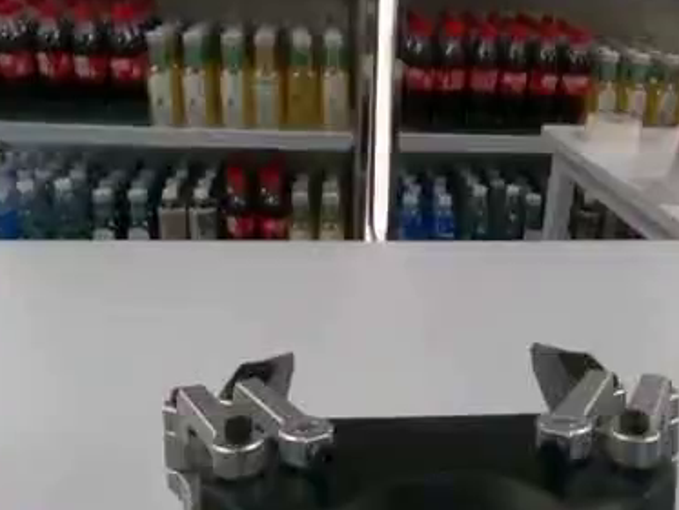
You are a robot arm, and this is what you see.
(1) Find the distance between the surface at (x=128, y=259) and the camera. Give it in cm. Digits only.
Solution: 57.2
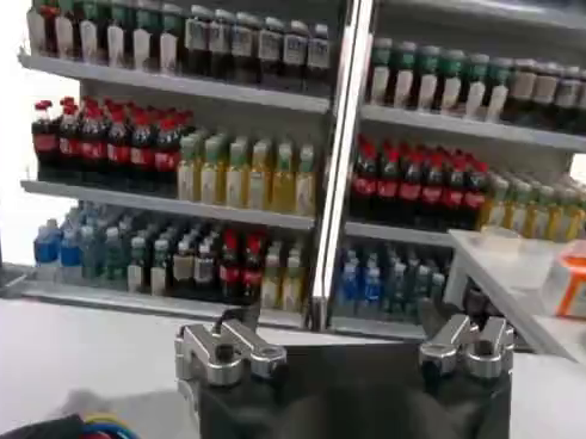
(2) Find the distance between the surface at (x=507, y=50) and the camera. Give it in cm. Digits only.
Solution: 134.8
